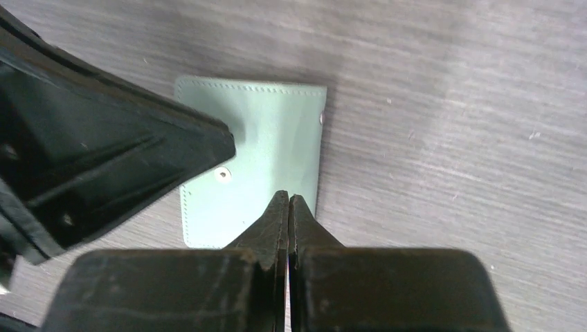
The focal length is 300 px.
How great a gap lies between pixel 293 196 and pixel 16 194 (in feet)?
0.313

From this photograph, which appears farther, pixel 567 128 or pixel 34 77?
pixel 567 128

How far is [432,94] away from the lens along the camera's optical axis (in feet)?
0.491

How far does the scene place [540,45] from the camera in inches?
5.24

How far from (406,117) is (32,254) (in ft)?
0.544

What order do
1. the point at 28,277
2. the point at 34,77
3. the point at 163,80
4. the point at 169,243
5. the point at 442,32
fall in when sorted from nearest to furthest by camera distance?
1. the point at 34,77
2. the point at 442,32
3. the point at 163,80
4. the point at 169,243
5. the point at 28,277

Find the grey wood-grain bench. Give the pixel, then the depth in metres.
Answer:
(449, 104), 0.149 metres

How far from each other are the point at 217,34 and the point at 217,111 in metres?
0.043

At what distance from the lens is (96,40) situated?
0.175m

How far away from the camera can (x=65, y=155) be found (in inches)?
4.06

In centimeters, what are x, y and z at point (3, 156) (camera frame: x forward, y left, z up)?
(9.0, 8.8, 0.3)

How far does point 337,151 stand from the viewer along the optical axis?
0.559ft

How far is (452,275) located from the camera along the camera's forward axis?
3.3 cm

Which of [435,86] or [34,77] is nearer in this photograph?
[34,77]

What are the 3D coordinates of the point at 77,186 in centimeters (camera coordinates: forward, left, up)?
(10.9, 8.0, -0.7)

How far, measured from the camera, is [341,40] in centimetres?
14.9

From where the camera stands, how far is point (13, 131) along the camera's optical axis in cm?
9.2

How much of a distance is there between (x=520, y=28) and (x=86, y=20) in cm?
22.7

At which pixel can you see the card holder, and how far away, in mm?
[259, 132], 155 mm
